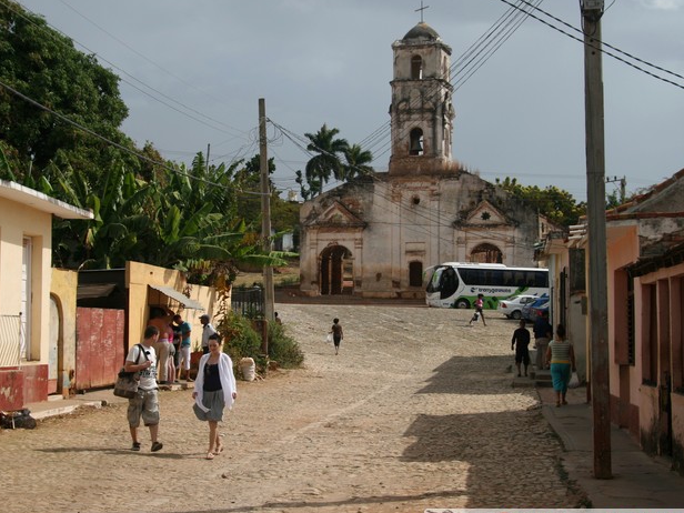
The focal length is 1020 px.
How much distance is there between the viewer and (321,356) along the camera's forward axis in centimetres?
3518

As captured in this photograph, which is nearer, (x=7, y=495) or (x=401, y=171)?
(x=7, y=495)

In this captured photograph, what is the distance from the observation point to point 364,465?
12.1 m

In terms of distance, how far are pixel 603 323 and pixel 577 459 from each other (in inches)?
83.5

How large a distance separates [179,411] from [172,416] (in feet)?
3.08

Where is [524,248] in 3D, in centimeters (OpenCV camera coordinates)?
(1066, -49, 5990)

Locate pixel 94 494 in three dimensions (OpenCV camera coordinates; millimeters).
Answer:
(-2405, 2319, 9915)

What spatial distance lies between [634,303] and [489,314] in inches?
1463

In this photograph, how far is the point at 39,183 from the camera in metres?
24.8

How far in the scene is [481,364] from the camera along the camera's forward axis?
33.0m

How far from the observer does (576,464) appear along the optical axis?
1215cm

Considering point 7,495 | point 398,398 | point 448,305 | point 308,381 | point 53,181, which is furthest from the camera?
point 448,305

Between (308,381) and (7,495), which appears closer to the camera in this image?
(7,495)

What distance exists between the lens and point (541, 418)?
17727mm

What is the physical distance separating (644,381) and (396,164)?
4855 cm

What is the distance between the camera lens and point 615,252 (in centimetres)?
1734

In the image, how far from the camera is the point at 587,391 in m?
21.1

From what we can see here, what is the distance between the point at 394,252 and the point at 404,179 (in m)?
4.47

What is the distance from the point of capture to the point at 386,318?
1834 inches

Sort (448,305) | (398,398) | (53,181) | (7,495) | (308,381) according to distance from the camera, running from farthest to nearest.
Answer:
(448,305) > (53,181) > (308,381) > (398,398) > (7,495)

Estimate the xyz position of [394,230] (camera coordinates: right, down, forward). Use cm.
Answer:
(320, -158, 6207)

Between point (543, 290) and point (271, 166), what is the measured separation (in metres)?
25.6

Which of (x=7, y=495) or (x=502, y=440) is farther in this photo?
(x=502, y=440)
